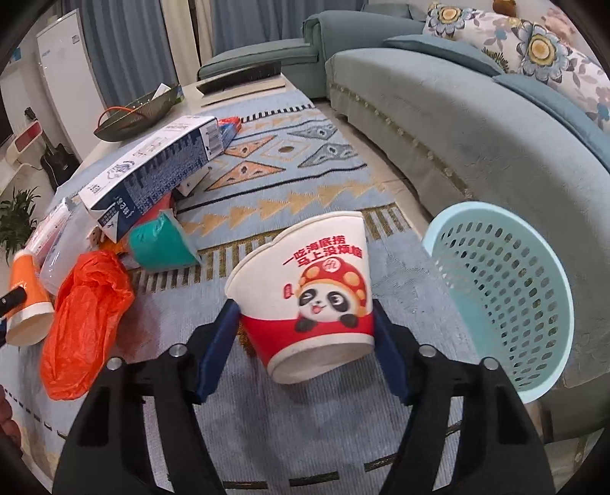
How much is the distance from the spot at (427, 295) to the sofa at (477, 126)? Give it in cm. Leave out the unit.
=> 47
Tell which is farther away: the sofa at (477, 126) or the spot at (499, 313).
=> sofa at (477, 126)
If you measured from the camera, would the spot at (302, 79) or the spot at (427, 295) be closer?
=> spot at (427, 295)
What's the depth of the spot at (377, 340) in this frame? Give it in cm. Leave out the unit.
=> 9
